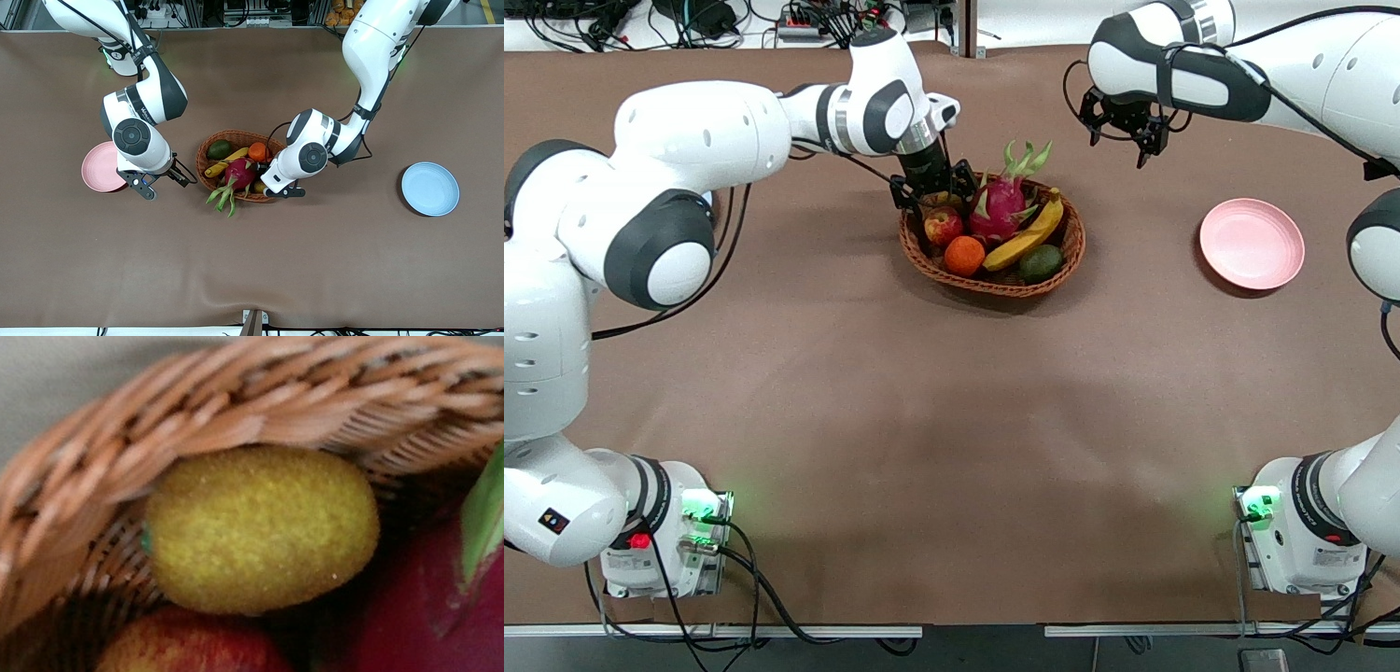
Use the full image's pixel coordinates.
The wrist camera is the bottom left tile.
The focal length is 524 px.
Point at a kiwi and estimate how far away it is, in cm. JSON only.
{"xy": [263, 525], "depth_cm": 12.8}
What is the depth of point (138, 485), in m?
0.130
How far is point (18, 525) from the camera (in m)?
0.116
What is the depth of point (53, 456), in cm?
11.3
